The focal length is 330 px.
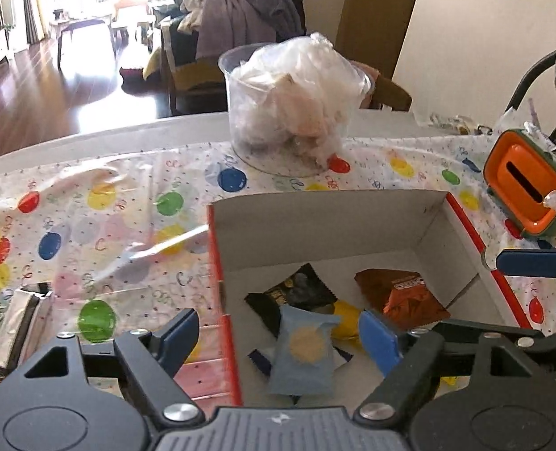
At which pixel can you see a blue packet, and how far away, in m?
[306,356], 0.285 m

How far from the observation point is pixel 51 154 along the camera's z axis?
48.4 cm

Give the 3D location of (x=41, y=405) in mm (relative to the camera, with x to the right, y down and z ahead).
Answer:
(-52, 39, 51)

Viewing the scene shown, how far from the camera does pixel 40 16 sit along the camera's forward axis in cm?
293.0

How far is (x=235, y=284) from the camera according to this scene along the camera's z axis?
364 millimetres

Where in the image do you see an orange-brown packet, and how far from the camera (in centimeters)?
(404, 293), 31.0 centimeters

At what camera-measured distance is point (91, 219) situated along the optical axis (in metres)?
0.401

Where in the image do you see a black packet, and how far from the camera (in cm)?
(292,293), 33.5 cm

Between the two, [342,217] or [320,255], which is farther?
[320,255]

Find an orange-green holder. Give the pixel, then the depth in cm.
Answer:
[528,191], 46.2 cm

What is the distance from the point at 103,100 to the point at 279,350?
2.509 m

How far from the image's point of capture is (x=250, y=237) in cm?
34.6

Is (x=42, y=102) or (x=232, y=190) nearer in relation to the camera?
(x=232, y=190)

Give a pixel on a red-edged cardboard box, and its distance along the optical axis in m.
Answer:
[439,222], 0.378 m

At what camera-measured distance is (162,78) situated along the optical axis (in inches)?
73.19

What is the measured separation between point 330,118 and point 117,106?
2163 mm

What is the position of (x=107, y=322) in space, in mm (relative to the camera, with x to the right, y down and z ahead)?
(-182, 102, 312)

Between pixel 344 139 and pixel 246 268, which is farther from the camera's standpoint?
pixel 344 139

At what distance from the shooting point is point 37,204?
402 millimetres

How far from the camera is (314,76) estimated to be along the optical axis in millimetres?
401

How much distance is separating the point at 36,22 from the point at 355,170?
4833 mm

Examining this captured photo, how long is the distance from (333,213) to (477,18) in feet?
3.047
